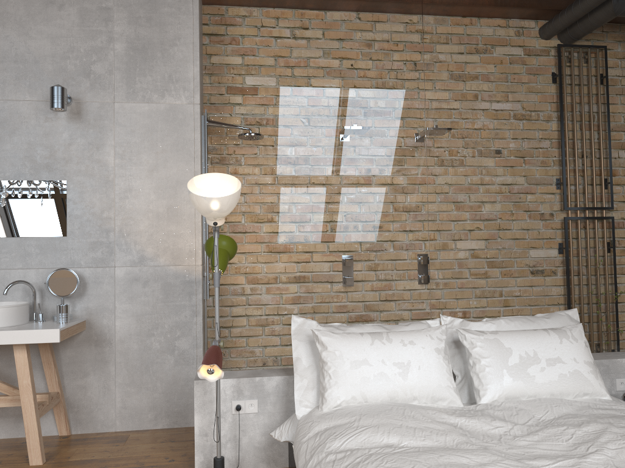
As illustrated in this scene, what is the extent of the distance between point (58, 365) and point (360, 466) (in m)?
2.48

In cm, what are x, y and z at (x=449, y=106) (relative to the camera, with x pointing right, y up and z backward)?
(86, 80, -339)

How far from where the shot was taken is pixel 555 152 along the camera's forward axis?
11.4ft

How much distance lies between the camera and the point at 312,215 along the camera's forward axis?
3.24 meters

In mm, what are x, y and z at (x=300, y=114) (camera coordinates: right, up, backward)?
(-72, 717, -3253)

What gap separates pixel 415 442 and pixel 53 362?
2.49m

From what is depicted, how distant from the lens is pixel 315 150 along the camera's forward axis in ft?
10.7

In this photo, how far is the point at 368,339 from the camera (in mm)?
2721

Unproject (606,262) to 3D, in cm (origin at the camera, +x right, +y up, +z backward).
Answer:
(190, -19, -350)

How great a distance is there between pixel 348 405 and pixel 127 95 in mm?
2561

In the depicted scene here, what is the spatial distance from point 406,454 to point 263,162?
1.85 m

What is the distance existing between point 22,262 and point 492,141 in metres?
3.16

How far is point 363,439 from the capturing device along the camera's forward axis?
223 centimetres

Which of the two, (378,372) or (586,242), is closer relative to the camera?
(378,372)

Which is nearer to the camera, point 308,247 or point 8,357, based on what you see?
point 308,247

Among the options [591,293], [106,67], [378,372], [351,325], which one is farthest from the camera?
[106,67]

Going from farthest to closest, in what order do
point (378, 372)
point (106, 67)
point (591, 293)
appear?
point (106, 67) → point (591, 293) → point (378, 372)

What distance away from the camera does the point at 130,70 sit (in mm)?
3740

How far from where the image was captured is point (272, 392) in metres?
2.95

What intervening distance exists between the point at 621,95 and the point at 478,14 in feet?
3.59

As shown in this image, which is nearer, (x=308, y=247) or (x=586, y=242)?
(x=308, y=247)

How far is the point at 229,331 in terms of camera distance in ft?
10.3

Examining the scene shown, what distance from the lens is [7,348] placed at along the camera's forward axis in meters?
3.55
